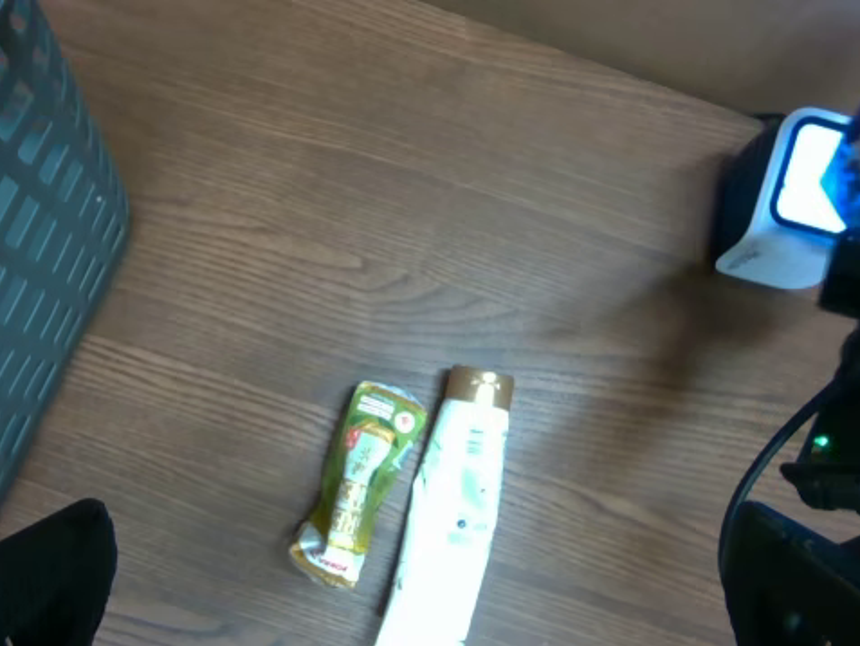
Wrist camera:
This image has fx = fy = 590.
Can you estimate how far the white tube at (453,511) is from the green packet at (384,421)? A rough figure will do. Reply in plain English.
Answer:
The actual distance between the green packet at (384,421) and the white tube at (453,511) is close to 8 centimetres.
For my lab report, what is the width of the green packet? A rough figure will do. Reply in plain English.
Answer:
Measured across, the green packet comes to 5 centimetres.
How long is it, the green packet? A rough figure will do. Reply in plain English.
Answer:
End to end, the green packet spans about 14 centimetres.
i need the depth for the white tube
A rough figure will do. Reply in plain English.
Answer:
The picture puts the white tube at a depth of 41 centimetres.
